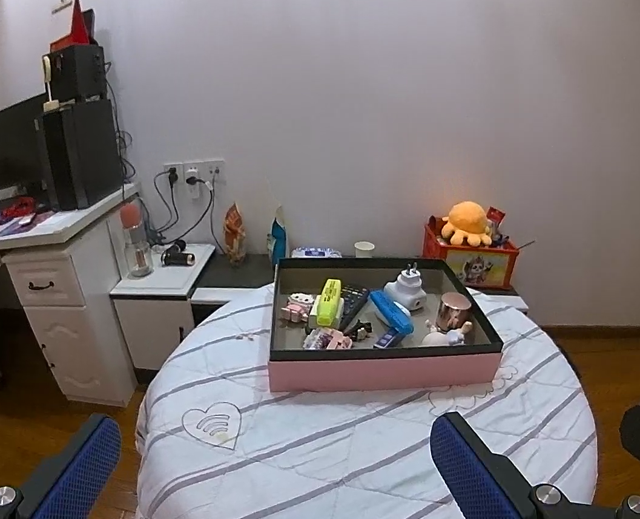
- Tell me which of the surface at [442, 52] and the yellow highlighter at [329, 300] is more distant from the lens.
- The surface at [442, 52].
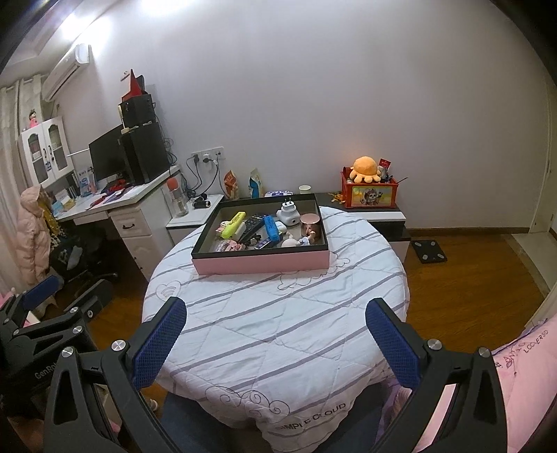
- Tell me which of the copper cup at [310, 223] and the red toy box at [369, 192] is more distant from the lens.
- The red toy box.
